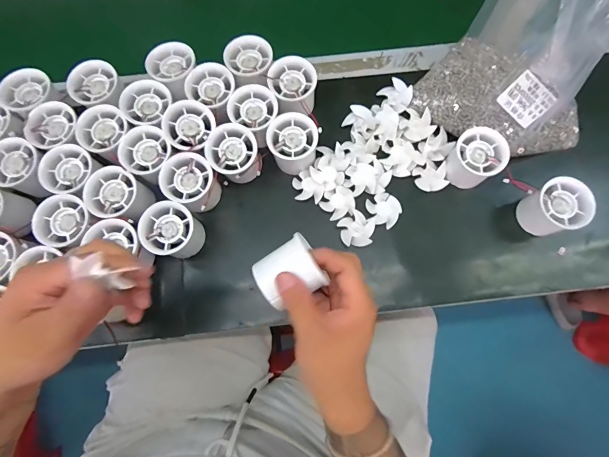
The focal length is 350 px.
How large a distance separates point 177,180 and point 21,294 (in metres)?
0.184

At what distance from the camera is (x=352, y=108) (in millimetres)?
418

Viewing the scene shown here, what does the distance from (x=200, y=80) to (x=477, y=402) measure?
54.46 inches

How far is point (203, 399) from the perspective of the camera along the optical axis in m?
0.462

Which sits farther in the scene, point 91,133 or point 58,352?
point 91,133

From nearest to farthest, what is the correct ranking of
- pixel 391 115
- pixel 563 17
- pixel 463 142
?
pixel 563 17
pixel 463 142
pixel 391 115

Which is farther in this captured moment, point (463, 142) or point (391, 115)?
point (391, 115)

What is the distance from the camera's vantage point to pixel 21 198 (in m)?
0.422

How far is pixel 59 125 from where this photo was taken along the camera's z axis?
411 millimetres

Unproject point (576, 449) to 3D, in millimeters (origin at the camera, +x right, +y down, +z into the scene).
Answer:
(897, 726, 1113)

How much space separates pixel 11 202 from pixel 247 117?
290 millimetres

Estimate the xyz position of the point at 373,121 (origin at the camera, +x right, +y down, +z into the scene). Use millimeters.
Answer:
(85, -130, 420)

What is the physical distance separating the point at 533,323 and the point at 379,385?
3.069 feet

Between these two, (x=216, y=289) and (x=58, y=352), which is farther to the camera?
(x=216, y=289)

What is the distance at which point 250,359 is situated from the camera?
0.485 meters

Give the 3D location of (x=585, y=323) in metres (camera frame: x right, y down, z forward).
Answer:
(0.882, 0.296, 1.059)

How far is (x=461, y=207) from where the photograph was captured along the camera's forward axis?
42.6 cm

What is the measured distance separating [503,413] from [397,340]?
1015 mm

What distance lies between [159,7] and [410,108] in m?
1.357

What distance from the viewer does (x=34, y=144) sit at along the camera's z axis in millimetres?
399

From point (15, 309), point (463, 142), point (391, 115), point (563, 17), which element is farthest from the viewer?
point (391, 115)

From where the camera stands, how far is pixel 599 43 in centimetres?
30.2

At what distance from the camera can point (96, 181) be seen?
0.386 m
